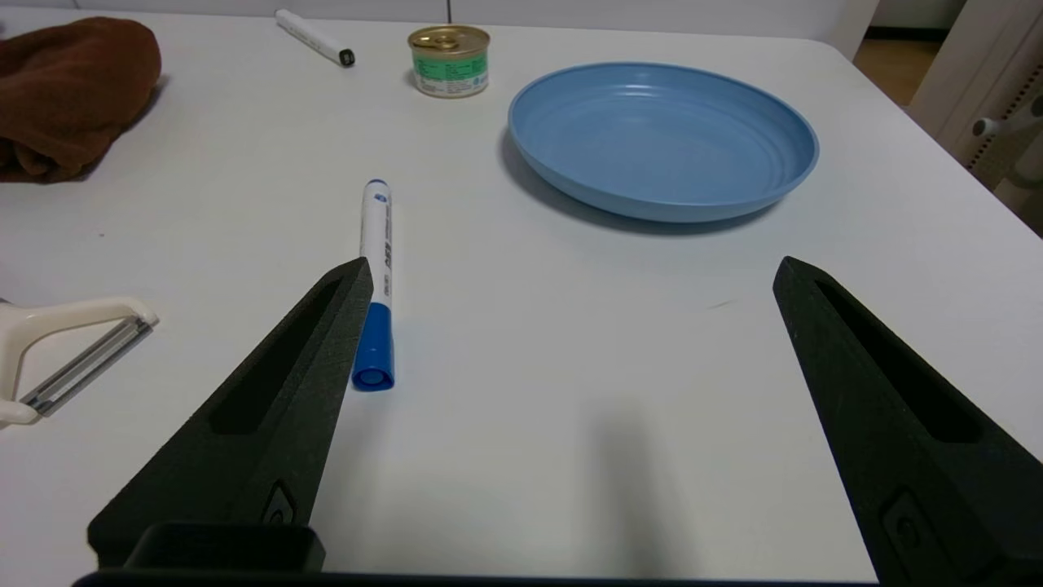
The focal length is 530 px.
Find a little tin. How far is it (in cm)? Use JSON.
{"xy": [450, 64], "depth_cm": 41.2}
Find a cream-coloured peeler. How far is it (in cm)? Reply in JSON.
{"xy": [73, 318], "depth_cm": 24.2}
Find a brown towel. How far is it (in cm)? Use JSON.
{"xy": [78, 94], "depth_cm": 33.7}
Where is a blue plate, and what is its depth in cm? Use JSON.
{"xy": [663, 147], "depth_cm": 37.5}
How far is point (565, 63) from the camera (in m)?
0.493
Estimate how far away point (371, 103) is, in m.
0.423
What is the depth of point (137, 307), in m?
0.246
